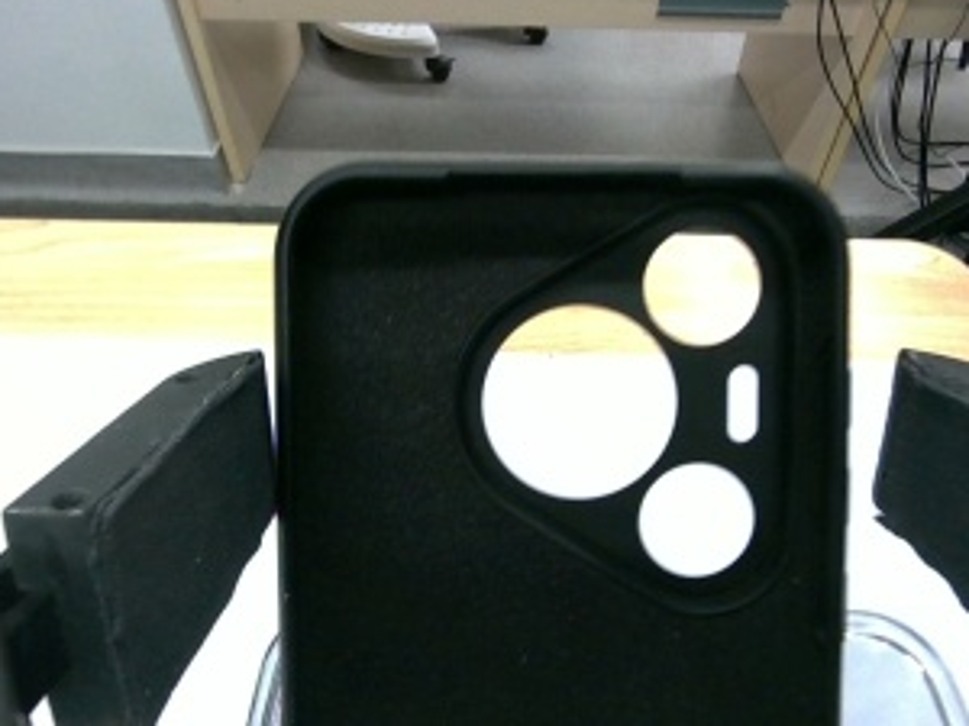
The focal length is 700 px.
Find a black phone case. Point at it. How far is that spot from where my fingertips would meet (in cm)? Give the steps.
Where the fingertips would meet: pixel (570, 378), depth ≈ 11.2 cm
Black phone case: pixel (486, 608), depth ≈ 10.2 cm
Ahead = object depth − fingertip depth = 10.2 − 11.2 = -1.0 cm
Right of the fingertips ≈ -1.3 cm
Down from the fingertips ≈ 3.3 cm
Straight-line distance = √(ahead² + right² + down²) = √((-1.0)² + (-1.3)² + 3.3²) = 3.7 cm
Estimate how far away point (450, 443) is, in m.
0.099
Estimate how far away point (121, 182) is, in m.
1.409
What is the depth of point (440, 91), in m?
1.727
